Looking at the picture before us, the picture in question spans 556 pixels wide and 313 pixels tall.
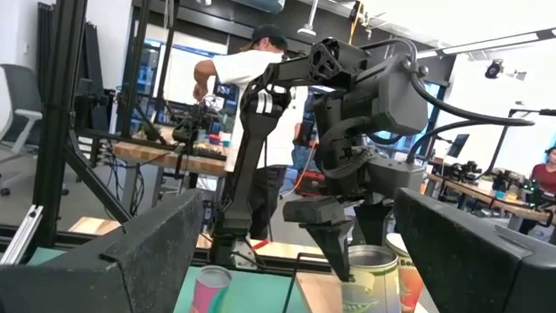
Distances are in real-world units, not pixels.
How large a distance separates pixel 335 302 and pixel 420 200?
1.224 ft

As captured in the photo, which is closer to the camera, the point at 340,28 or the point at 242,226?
the point at 242,226

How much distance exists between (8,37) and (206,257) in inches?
141.50

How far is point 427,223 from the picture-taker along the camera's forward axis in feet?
0.291

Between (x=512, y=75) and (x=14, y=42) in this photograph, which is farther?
(x=512, y=75)

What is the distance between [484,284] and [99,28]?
14.194 feet

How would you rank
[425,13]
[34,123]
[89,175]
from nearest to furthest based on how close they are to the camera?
[89,175], [34,123], [425,13]

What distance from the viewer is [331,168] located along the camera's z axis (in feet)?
1.091

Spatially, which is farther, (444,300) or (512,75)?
(512,75)

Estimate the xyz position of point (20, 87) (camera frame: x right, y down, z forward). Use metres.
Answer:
(-1.961, -0.523, 2.193)

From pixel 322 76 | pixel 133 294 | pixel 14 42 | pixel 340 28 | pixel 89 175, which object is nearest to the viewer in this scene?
pixel 133 294

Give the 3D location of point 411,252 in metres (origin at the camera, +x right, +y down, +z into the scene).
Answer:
(0.045, 0.033, 0.098)

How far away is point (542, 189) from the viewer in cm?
288.9

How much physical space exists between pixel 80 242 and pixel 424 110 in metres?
0.702

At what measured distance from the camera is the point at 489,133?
3969 millimetres

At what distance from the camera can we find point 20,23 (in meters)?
2.917

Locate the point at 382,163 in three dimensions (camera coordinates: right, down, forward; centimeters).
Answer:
(11.3, 0.8, 31.4)

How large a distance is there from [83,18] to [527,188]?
151.34 inches

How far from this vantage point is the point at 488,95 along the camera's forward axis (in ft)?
14.051

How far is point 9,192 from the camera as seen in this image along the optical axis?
2.148 m

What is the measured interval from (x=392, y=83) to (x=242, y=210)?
0.452m

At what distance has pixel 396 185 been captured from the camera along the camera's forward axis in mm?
297

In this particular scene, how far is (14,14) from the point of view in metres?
2.852
